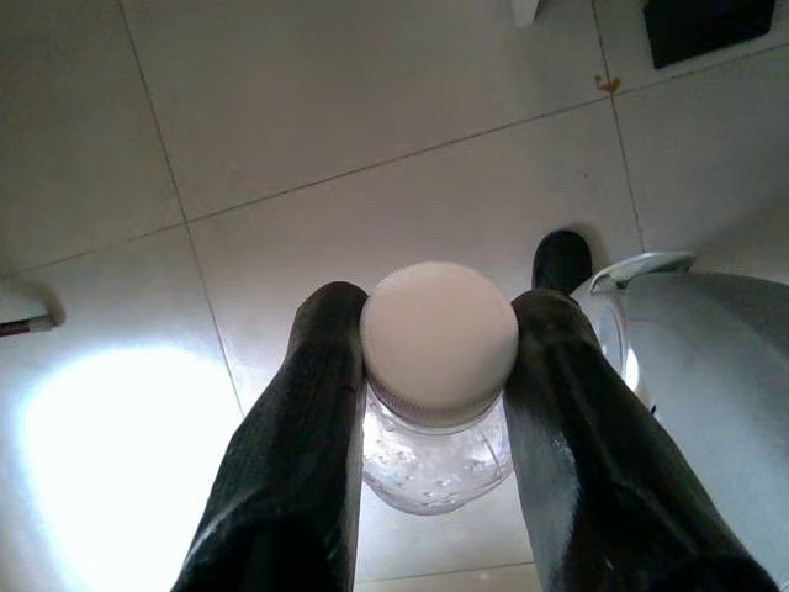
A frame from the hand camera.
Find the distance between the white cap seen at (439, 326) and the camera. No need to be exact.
0.09 metres.
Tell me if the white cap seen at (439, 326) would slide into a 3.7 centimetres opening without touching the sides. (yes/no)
Yes.
